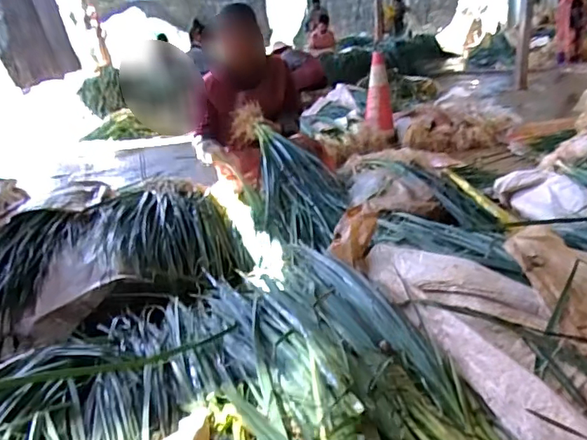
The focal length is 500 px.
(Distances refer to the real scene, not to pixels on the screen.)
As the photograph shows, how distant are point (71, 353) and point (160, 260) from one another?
40.7cm

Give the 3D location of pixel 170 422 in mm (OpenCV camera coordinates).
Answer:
(-169, 279, 684)

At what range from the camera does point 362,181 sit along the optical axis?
64.03 inches

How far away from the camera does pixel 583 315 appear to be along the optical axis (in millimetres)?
686

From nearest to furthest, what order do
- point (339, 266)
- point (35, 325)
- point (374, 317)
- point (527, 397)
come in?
point (527, 397), point (374, 317), point (339, 266), point (35, 325)

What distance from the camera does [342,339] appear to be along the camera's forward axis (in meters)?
0.729

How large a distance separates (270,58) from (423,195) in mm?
1027

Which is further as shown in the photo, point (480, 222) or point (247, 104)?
point (247, 104)

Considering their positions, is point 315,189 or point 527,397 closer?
point 527,397

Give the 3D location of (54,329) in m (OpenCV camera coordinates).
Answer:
(-0.536, 0.246, 1.123)

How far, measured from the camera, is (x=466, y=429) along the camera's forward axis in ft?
2.009

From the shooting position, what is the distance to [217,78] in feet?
6.525

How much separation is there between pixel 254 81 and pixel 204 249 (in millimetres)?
1006

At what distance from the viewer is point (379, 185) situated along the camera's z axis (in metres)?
1.533

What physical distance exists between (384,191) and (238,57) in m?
0.956

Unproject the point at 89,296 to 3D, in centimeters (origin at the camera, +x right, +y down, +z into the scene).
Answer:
(-45.8, 17.2, 112.2)

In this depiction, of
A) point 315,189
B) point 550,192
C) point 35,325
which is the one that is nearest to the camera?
point 35,325

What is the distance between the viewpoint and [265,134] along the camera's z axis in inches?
73.15

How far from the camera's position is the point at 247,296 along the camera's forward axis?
36.69 inches

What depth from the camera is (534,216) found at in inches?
79.19

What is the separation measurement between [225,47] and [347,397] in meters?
1.731

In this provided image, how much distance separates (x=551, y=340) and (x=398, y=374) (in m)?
0.207

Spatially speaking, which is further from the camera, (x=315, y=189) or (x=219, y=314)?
(x=315, y=189)
